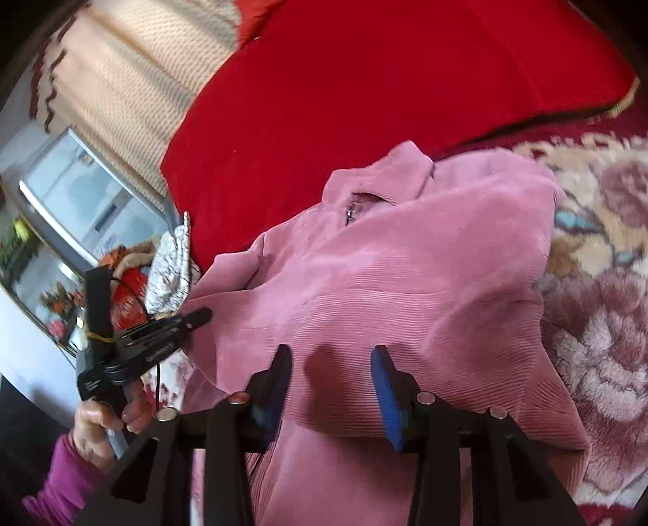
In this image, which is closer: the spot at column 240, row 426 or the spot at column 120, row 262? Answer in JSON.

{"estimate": "spot at column 240, row 426"}

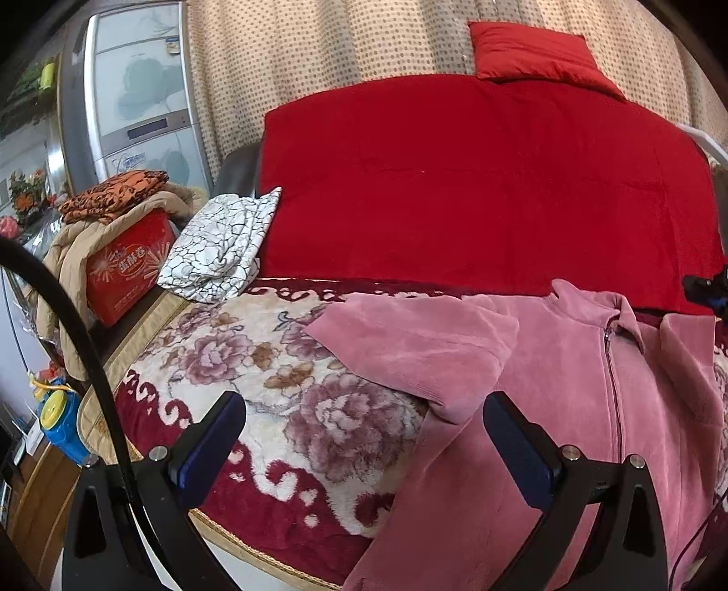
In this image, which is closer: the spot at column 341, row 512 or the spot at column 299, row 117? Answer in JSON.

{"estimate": "spot at column 341, row 512"}

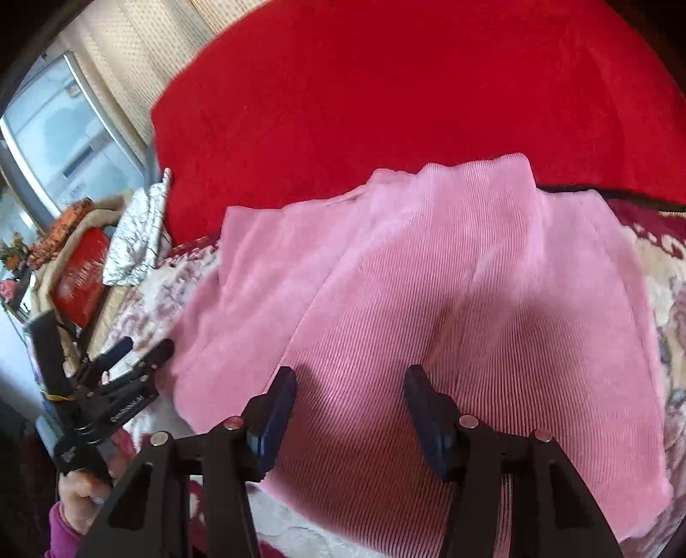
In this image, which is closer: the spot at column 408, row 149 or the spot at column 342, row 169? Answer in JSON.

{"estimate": "spot at column 408, row 149"}

